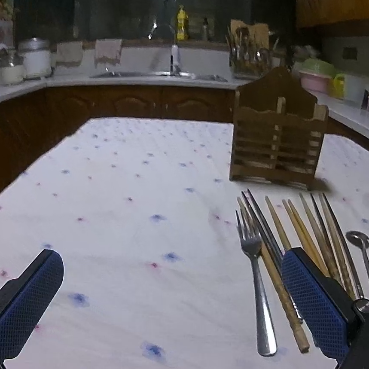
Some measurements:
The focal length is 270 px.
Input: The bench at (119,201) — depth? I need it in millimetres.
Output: 338 mm.
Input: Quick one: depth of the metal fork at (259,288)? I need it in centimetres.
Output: 22.3 cm.
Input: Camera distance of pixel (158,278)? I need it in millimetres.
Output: 227 mm.
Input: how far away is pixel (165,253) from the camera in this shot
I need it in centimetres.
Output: 25.8 cm.
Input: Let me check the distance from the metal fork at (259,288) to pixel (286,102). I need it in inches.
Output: 12.3 in.
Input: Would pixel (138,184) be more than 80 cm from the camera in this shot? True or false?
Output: False.
